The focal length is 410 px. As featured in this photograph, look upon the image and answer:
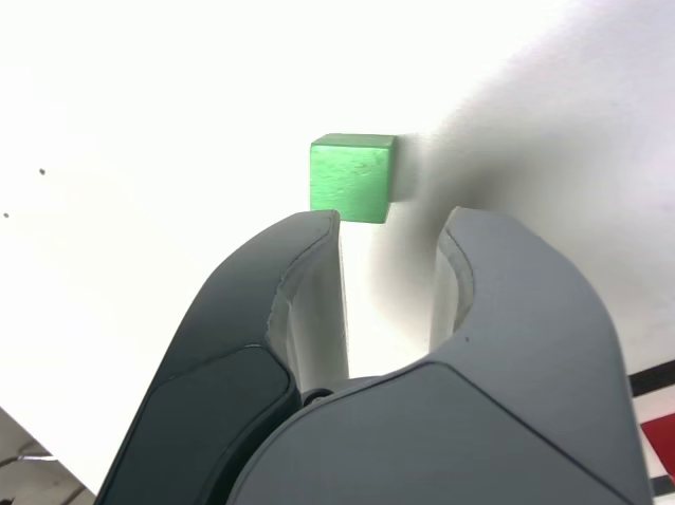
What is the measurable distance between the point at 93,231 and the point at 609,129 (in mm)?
335

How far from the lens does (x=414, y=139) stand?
23.1cm

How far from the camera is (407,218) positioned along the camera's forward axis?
250 mm

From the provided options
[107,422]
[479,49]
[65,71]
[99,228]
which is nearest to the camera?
[479,49]

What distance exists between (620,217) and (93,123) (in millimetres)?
324

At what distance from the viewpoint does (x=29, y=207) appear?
30.5 centimetres

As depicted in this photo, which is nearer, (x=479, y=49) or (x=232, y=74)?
(x=479, y=49)

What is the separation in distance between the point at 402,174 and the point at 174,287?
0.615 ft

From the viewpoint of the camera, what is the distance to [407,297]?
27.2 centimetres

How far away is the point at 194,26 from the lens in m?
0.230

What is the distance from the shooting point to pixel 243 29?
0.226m

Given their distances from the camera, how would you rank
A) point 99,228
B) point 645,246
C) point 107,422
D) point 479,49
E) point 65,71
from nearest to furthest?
1. point 479,49
2. point 645,246
3. point 65,71
4. point 99,228
5. point 107,422

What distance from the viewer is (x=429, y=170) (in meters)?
0.236

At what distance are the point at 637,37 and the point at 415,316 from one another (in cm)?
18.8

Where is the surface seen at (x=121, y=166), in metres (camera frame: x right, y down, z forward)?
(-0.146, -0.058, 0.275)

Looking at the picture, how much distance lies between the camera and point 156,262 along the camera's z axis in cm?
30.1

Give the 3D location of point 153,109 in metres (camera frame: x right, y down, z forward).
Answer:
(-0.114, -0.089, 0.255)

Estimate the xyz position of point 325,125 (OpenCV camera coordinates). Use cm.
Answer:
(-0.7, -7.3, 23.7)

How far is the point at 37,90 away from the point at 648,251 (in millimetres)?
386

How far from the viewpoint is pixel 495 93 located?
21.4 cm

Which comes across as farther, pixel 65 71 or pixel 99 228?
pixel 99 228

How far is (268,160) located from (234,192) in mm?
33

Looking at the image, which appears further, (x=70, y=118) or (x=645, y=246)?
(x=70, y=118)
